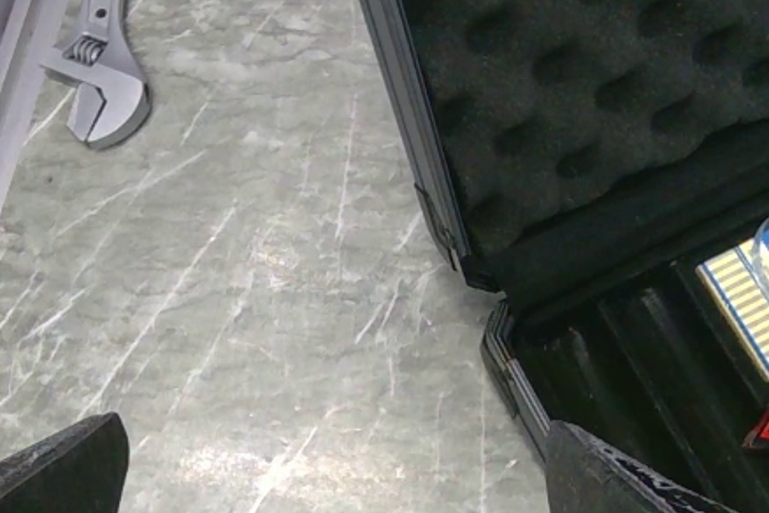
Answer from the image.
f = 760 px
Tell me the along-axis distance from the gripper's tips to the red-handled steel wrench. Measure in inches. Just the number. 12.8
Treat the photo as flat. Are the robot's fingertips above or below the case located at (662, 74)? below
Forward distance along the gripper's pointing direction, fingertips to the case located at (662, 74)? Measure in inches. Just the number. 8.7
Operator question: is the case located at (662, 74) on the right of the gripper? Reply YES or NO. YES
